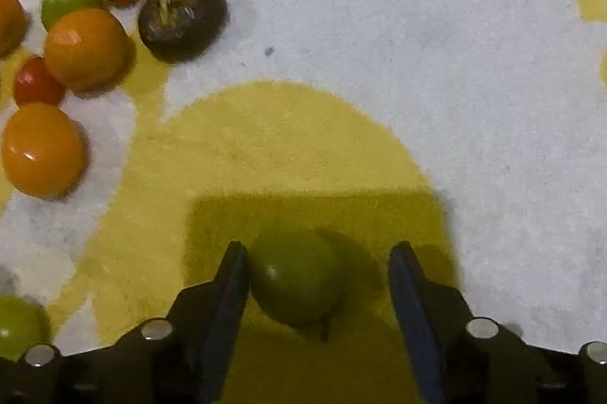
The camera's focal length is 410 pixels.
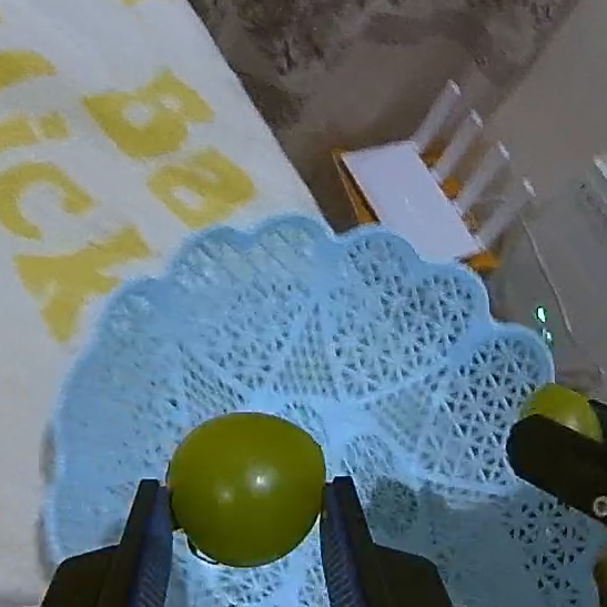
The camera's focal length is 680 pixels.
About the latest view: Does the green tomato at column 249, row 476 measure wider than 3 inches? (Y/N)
N
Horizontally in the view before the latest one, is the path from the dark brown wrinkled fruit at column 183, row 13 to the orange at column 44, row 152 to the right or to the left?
Left
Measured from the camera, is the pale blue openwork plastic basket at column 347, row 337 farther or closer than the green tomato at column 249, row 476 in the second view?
Farther
